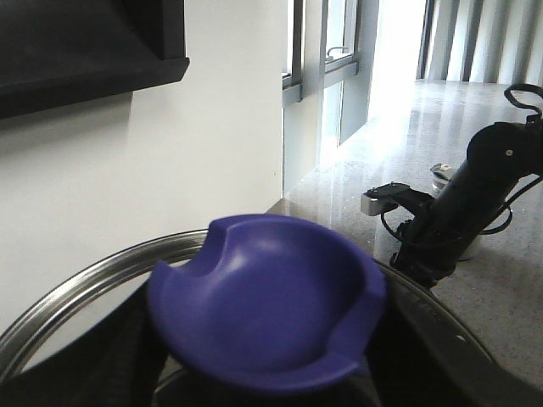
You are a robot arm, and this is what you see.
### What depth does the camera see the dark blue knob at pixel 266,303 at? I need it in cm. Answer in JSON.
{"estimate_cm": 10.5}

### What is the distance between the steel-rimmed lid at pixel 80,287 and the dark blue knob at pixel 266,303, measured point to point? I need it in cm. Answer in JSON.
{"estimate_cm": 10.0}

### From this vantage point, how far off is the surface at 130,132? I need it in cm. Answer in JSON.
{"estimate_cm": 45.8}

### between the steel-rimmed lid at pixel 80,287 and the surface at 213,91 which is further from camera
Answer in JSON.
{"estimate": "surface at 213,91"}

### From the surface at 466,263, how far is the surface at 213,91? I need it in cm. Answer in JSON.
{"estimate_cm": 46.4}

